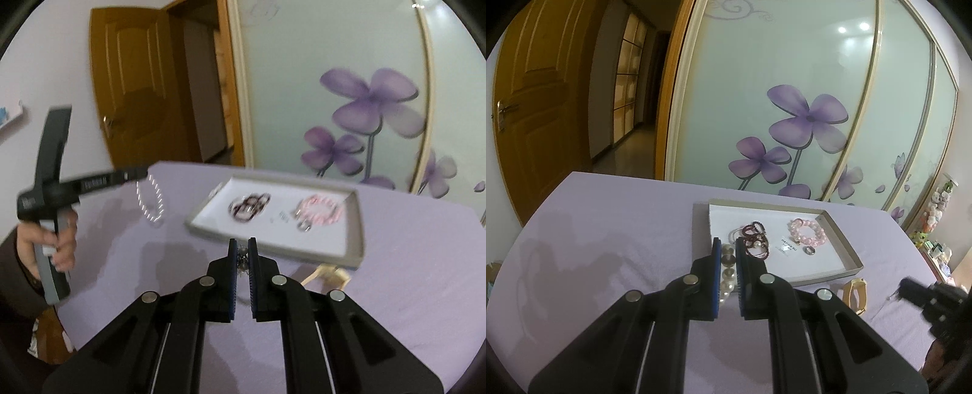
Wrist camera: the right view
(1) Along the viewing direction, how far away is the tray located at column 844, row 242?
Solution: approximately 0.347 m
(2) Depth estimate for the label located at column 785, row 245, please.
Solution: approximately 0.335 m
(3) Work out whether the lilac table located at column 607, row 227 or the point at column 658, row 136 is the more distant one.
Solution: the point at column 658, row 136
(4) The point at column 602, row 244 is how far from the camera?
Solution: approximately 0.241 m
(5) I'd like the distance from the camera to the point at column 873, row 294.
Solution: approximately 0.254 m
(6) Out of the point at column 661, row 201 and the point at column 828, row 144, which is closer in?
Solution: the point at column 661, row 201
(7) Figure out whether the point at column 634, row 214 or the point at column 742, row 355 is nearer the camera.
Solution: the point at column 742, row 355
